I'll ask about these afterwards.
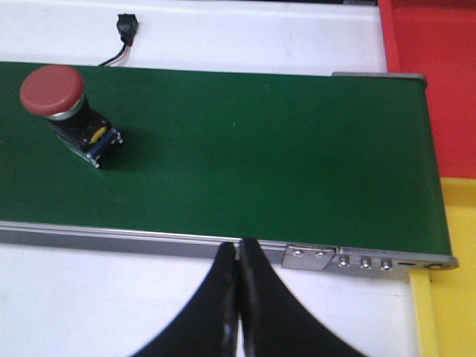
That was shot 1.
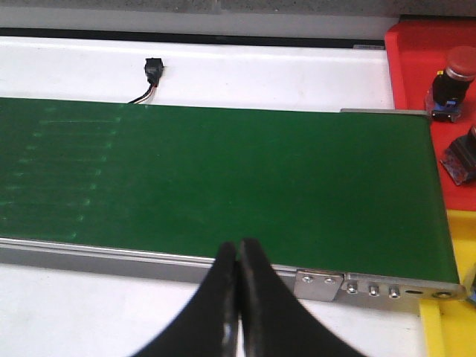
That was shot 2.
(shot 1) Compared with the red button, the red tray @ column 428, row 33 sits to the right in the photo.
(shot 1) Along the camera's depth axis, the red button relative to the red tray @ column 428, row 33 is closer.
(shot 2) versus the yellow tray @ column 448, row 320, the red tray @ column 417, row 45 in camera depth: farther
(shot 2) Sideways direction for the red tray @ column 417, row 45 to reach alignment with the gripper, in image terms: left.
